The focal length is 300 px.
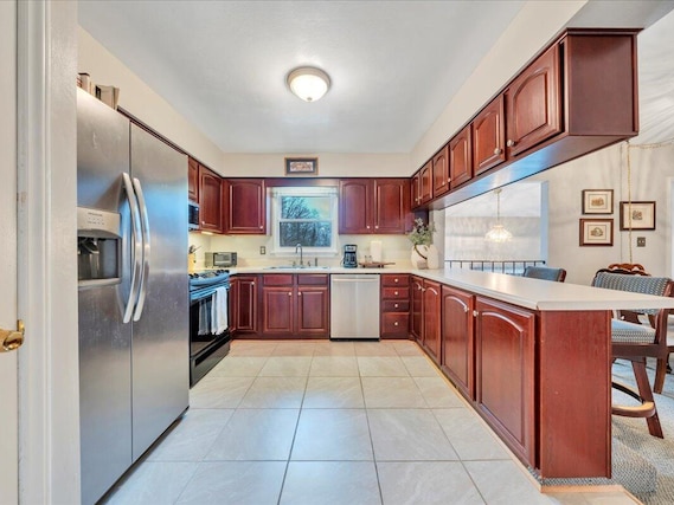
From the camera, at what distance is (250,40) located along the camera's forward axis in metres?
1.96

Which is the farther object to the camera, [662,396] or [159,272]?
[662,396]

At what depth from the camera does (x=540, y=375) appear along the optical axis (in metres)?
1.39

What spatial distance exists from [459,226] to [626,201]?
15.5 ft

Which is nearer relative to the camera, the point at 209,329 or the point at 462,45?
the point at 462,45

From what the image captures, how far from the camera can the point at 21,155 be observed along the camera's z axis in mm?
725

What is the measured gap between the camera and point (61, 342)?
826 millimetres

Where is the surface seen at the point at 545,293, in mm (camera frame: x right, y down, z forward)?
(1079, 215, 1539)

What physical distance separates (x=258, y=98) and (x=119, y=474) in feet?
9.10

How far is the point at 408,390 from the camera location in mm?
2383

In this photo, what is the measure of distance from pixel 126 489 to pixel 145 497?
126 mm

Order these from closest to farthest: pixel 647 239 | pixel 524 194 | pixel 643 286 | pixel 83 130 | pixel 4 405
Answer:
pixel 4 405
pixel 83 130
pixel 643 286
pixel 647 239
pixel 524 194

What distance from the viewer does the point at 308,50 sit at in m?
2.06

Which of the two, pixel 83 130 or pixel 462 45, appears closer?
pixel 83 130

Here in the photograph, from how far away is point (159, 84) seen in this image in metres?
2.47

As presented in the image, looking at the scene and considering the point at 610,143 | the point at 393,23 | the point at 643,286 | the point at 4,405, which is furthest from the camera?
the point at 643,286

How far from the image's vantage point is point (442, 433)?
5.97ft

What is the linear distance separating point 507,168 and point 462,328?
3.80 ft

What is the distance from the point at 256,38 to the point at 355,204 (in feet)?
8.06

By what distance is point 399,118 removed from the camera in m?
3.09

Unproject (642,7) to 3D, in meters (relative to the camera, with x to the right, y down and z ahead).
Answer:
(1.29, -1.04, 1.25)

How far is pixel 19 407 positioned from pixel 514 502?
1836 millimetres

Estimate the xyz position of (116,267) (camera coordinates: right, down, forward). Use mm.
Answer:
(-1032, 72, 1412)
